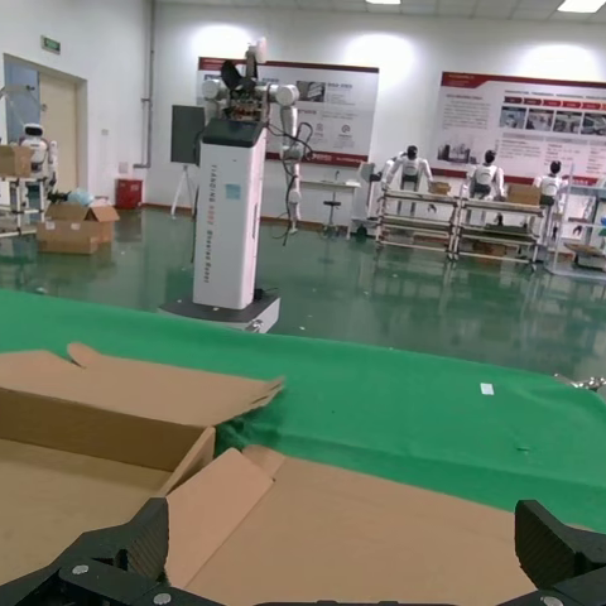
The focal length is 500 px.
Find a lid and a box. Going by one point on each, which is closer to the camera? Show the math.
Lid: pixel (163, 392), depth: about 58.1 cm
Box: pixel (5, 160), depth: about 462.2 cm
Compare the depths: 58.1 < 462.2
Closer to the camera: lid
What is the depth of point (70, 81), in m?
6.00
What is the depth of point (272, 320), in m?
2.92
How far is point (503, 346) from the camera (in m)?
3.31
